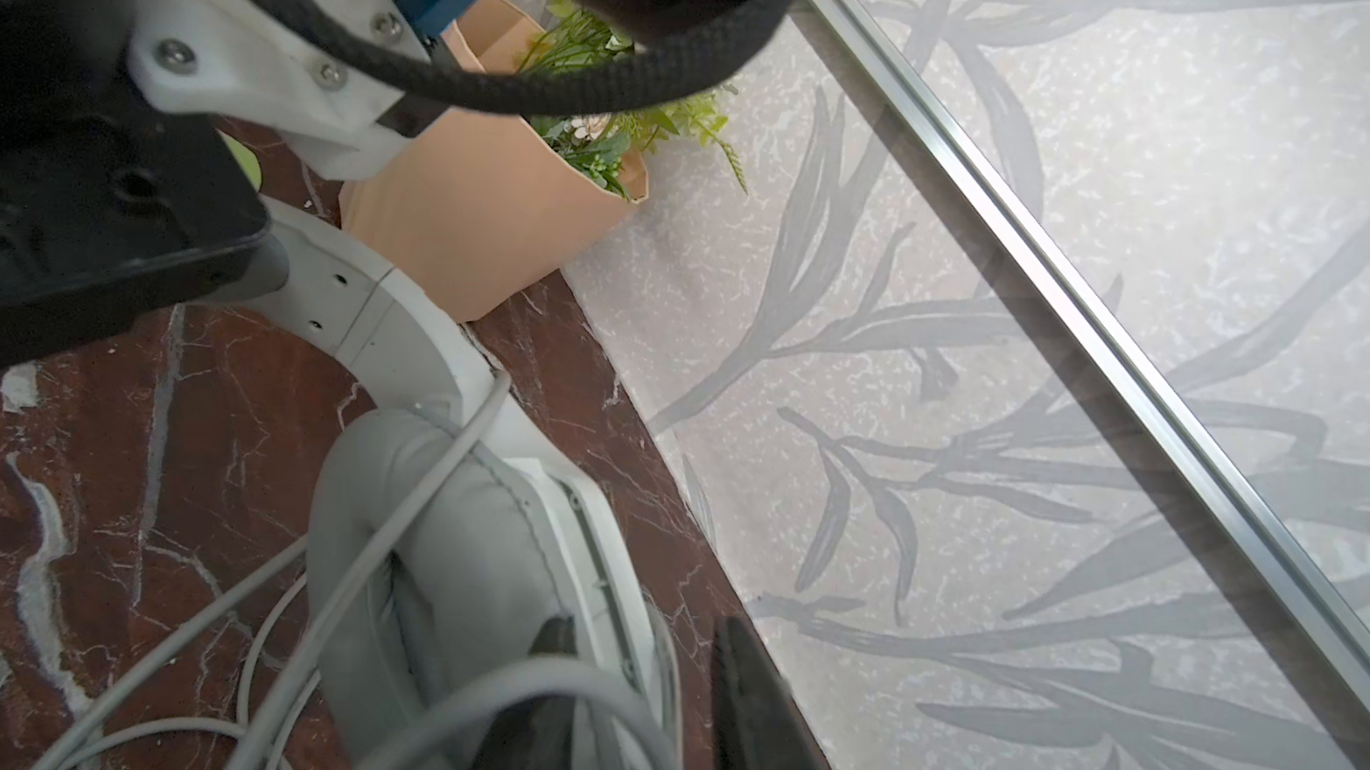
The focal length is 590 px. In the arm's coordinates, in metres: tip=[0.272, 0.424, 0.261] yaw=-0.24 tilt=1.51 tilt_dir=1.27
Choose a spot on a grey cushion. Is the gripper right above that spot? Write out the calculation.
Grey cushion: at (447, 576)
Where the gripper would land: below the picture
Error right in the picture ≈ -0.018 m
Error up in the picture ≈ 0.020 m
Picture right, in the arm's axes = (cos(yaw), sin(yaw)) = (cos(-0.24), sin(-0.24)) = (0.971, -0.238)
Picture up, in the arm's axes = (-sin(yaw), cos(yaw)) = (0.238, 0.971)
Move = error right × picture right + error up × picture up = -0.018 × (0.971, -0.238) + 0.020 × (0.238, 0.971) = (-0.013, 0.024) m
New position = tip + move = (0.272, 0.424) + (-0.013, 0.024) = (0.259, 0.448) m
Length of the move = √((-0.013)² + 0.024²) = 0.027 m
Lined up (within 0.02 m)? 0.027 ≥ 0.02, so no
